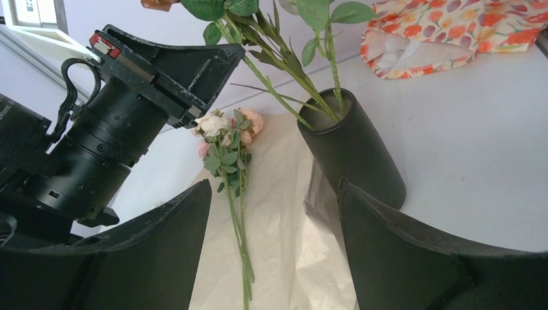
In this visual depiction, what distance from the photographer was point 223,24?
0.954 feet

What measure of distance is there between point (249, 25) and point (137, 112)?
0.513 ft

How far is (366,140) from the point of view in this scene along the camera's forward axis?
31.9 cm

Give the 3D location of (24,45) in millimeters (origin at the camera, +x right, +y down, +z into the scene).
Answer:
(-723, -315, 791)

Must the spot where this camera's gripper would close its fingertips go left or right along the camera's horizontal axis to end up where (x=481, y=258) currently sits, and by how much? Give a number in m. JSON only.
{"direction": "right", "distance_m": 0.036}

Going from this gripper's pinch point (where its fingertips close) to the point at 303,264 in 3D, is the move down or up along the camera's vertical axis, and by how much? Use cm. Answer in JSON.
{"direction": "down", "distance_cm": 13.6}

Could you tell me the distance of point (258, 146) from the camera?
67.7 cm

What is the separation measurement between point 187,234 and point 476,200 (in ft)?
1.338

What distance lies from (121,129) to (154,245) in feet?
0.558

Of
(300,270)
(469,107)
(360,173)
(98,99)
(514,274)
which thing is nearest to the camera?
(514,274)

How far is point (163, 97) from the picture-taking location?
8.73 inches

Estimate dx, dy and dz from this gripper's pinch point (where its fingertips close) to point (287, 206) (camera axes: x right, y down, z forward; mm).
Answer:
(20, 70, 327)

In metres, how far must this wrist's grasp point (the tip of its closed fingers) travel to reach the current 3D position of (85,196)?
0.158

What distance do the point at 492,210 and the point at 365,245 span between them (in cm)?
35.9

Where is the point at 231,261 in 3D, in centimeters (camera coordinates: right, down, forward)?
(-8.5, 19.9, 52.1)

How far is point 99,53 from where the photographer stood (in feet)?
0.663

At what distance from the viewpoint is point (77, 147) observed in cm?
20.8

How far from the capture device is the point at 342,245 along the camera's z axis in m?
0.388

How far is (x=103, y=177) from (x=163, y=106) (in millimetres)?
73

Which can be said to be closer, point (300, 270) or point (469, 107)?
point (300, 270)

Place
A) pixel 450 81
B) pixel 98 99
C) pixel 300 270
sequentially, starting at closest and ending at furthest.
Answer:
pixel 98 99 < pixel 300 270 < pixel 450 81

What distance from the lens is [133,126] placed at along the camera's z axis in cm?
22.3

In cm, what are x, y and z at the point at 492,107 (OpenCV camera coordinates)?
(34.4, -7.6, 44.0)

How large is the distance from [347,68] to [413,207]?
1.324 feet

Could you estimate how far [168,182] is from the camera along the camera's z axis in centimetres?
79.1

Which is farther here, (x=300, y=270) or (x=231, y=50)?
(x=300, y=270)

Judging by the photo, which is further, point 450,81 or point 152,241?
point 450,81
